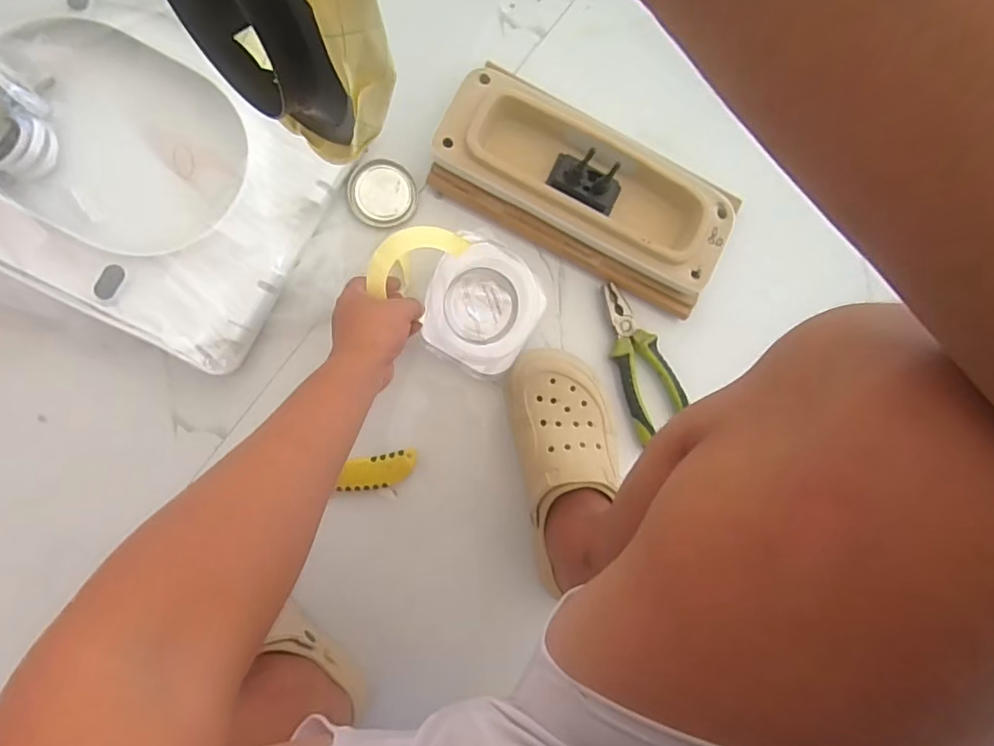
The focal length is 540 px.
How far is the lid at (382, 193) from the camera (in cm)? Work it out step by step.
Edge pixels: (346, 193), (418, 193)
Actual size ≈ 8.1 cm
Size in the image = 418 − 346 = 72 px
Distance from the camera = focal length × actual size ÷ size in the image = 540 × 8.1 ÷ 72 = 60.8 cm
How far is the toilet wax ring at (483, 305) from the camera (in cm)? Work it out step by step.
Edge pixels: (511, 252), (449, 357)
Actual size ≈ 13.8 cm
Size in the image = √((511 − 449)² + (357 − 252)²) = 122 px
Distance from the camera = focal length × actual size ÷ size in the image = 540 × 13.8 ÷ 122 = 61.1 cm
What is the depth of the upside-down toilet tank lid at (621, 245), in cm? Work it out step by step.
Edge pixels: (442, 118), (717, 263)
Actual size ≈ 35.5 cm
Size in the image = √((717 − 442)² + (263 − 118)²) = 311 px
Distance from the camera = focal length × actual size ÷ size in the image = 540 × 35.5 ÷ 311 = 61.6 cm
